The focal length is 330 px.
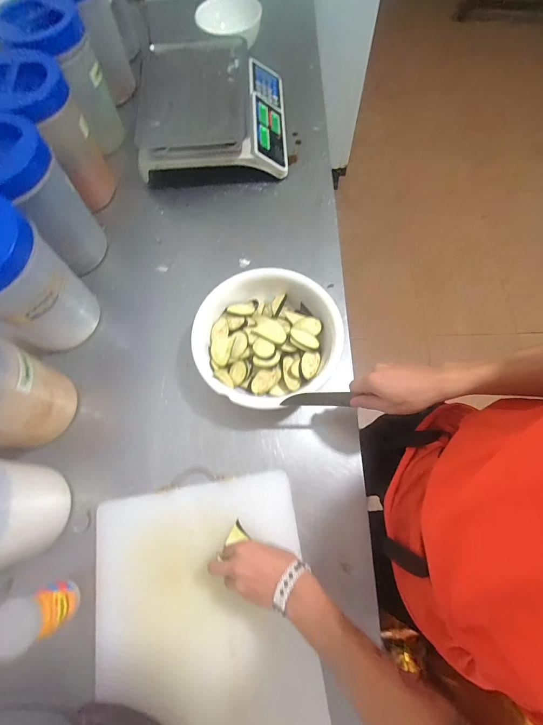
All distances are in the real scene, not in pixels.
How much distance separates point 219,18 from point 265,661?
4.626 ft

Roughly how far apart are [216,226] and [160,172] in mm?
176

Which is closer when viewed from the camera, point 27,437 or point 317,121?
point 27,437

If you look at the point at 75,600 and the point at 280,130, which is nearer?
the point at 75,600

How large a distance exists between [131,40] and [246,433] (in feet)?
3.829

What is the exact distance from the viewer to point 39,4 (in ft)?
2.199

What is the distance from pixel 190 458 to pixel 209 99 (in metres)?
0.787

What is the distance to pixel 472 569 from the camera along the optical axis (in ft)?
0.985

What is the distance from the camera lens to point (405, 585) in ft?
1.436

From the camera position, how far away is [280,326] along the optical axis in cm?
59.8

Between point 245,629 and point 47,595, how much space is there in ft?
0.909

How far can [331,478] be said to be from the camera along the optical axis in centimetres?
56.9

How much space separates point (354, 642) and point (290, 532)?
17.6 centimetres

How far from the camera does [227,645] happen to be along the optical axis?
47.8cm

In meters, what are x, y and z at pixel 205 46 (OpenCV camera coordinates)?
(-0.160, -0.771, 0.818)

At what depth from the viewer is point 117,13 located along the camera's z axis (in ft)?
3.021

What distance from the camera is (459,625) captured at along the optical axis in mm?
341

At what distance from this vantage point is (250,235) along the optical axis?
764 mm

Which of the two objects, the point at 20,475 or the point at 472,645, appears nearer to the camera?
the point at 472,645

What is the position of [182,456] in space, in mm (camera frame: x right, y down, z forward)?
(-152, 161, 574)

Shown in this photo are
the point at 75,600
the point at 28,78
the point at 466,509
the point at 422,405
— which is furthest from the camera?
the point at 28,78

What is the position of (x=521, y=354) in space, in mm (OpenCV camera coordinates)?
(292, -9, 391)

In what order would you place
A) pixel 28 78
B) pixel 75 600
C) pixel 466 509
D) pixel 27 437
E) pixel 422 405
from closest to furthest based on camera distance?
pixel 466 509, pixel 422 405, pixel 75 600, pixel 27 437, pixel 28 78
